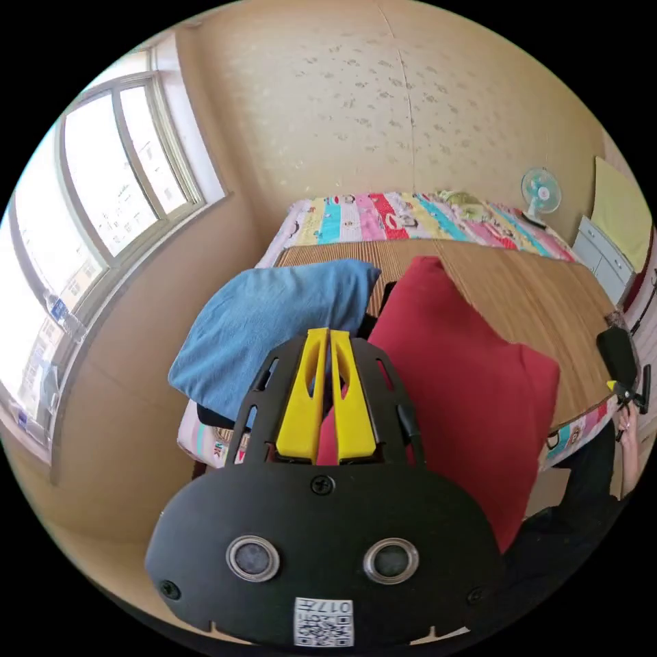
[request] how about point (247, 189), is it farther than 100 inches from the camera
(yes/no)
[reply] no
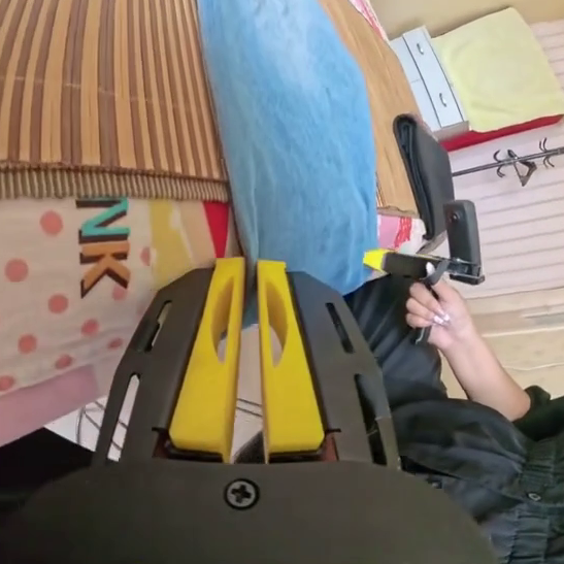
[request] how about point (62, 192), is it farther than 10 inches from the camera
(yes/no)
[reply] no
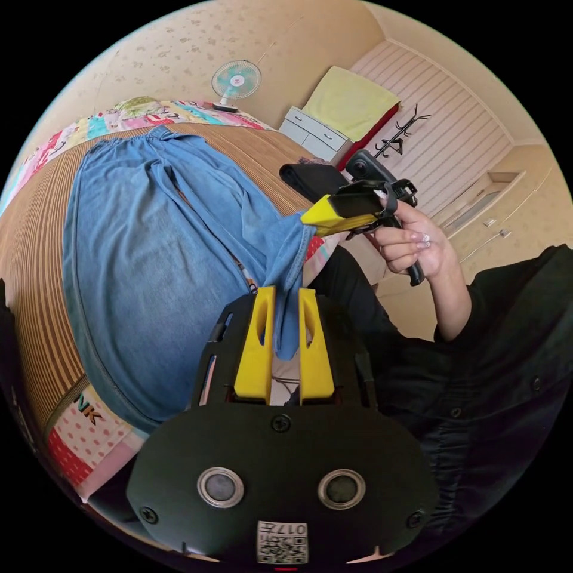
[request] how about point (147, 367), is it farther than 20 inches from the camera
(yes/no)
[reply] no
